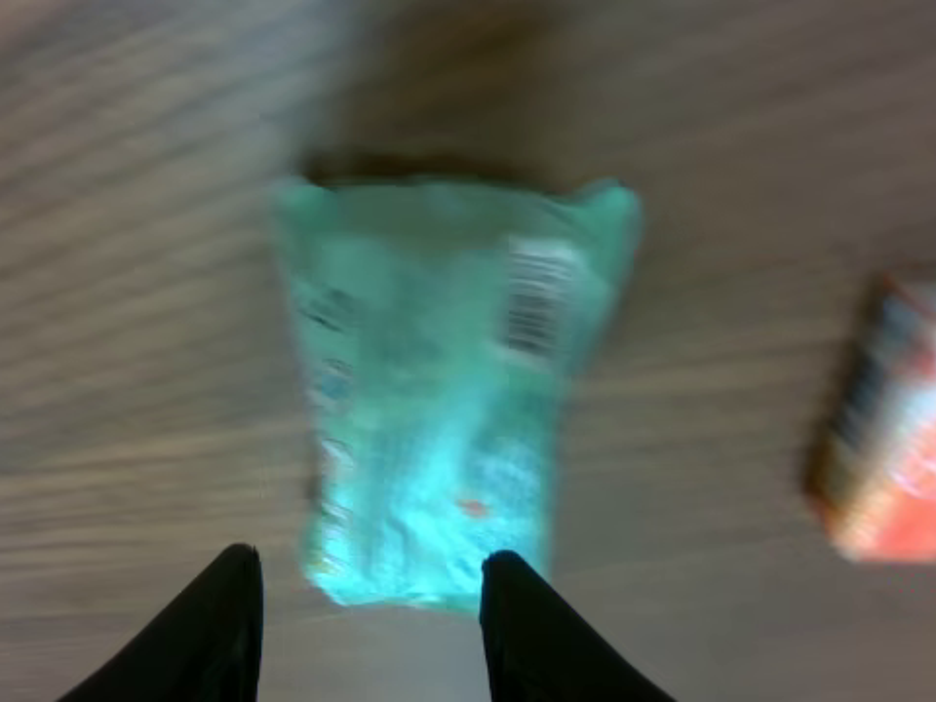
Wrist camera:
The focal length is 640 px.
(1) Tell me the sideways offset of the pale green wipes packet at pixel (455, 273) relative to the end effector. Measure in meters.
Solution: 0.017 meters to the right
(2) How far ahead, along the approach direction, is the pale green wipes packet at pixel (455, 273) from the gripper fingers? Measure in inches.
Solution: 2.5 inches
